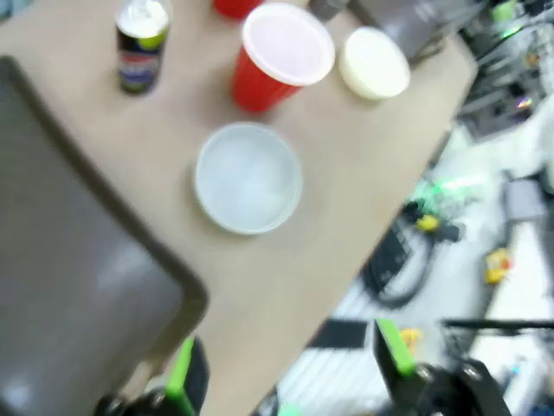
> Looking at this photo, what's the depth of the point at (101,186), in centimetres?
28.2
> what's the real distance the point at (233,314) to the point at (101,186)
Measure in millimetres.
187
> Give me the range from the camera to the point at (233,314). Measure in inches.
12.4
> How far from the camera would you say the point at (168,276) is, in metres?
0.312
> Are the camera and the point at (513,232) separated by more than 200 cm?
Nope
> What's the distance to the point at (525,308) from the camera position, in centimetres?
77.6
